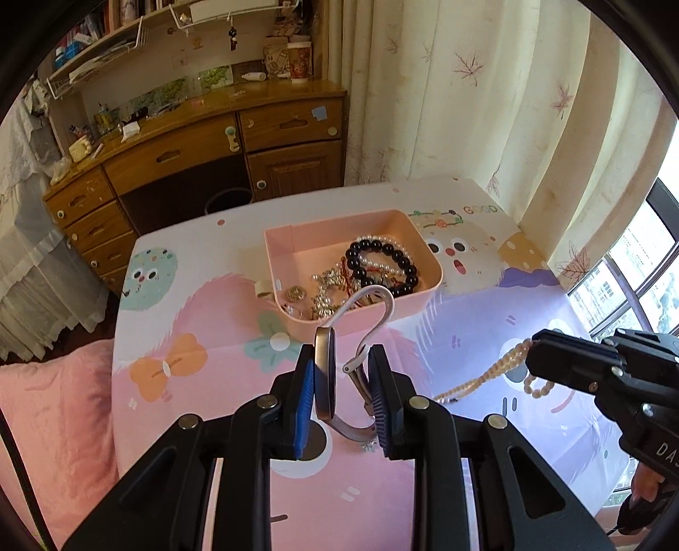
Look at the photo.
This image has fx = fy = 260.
> Tell me: the white-strapped watch located at [326, 373] or the wooden desk located at [212, 144], which is nearer the camera?
(A) the white-strapped watch
(B) the wooden desk
(A) the white-strapped watch
> I'd like the distance from the camera to the pink tray located at [297, 246].
(A) 12.8in
(B) 8.3in
(C) 5.4in
(D) 19.7in
(A) 12.8in
> For this image, determine the depth of the surface at [345, 210].
(A) 9.7in
(B) 15.2in
(B) 15.2in
> Can you tell how far the surface at [267, 301] is from the camera?
(A) 11.5in
(B) 16.4in
(A) 11.5in
> Tell me if the surface at [139, 340] is nearer to the camera than 20in.
(A) No
(B) Yes
(B) Yes
